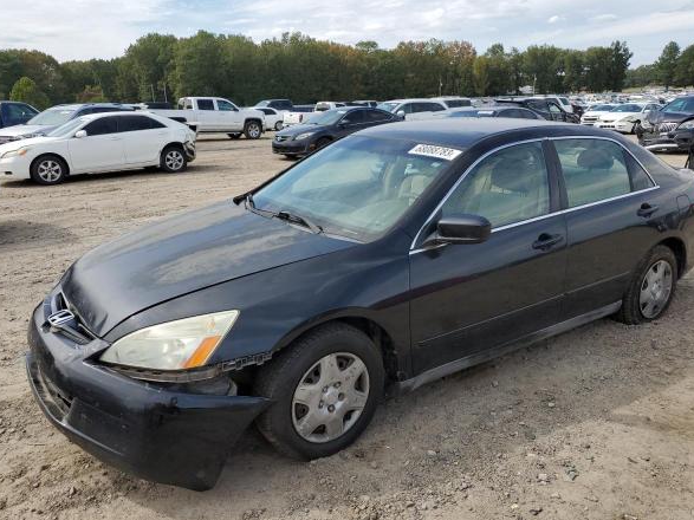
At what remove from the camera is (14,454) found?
10.3 feet

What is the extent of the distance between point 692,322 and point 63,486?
4.57 meters

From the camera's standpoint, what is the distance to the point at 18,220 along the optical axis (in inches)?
356

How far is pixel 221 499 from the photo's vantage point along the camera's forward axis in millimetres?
2813

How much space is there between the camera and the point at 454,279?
336 cm

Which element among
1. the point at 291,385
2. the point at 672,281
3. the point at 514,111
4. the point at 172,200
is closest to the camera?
the point at 291,385

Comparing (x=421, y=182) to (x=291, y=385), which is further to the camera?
(x=421, y=182)

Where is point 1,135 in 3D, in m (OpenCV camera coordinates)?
(-9.03, -3.26, 16.08)

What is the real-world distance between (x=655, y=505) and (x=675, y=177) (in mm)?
3015

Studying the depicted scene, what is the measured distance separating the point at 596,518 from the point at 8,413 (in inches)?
125

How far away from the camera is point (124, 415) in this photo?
8.40 ft

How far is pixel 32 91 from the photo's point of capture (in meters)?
65.3

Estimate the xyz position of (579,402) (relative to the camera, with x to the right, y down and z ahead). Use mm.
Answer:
(1394, 852, 3666)

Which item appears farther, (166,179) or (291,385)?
(166,179)

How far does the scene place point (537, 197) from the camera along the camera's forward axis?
387 cm

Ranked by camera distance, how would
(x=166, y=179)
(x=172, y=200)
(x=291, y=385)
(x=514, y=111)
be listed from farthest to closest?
(x=514, y=111), (x=166, y=179), (x=172, y=200), (x=291, y=385)

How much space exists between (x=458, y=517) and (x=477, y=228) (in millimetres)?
1384

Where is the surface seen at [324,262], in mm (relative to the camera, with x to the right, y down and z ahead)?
(-111, 15, 3047)

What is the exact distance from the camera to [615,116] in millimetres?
26728

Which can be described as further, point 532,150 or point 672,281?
point 672,281

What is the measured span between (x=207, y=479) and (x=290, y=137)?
15.1 meters

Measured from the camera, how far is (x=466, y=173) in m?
3.55

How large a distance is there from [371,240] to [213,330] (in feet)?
3.27
